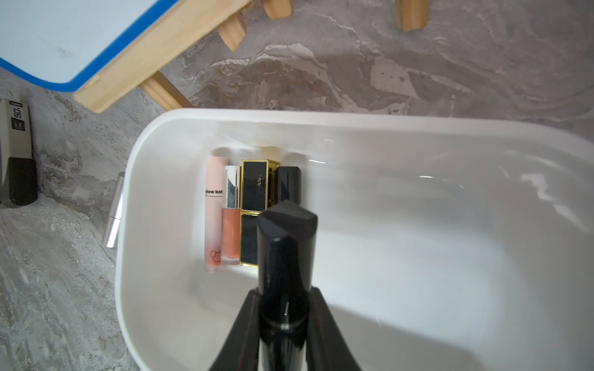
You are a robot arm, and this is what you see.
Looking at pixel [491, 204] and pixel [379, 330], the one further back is pixel [379, 330].
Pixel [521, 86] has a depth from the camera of 4.7 in.
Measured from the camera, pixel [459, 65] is 5.1 in away.
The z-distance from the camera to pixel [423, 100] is 5.4 in.
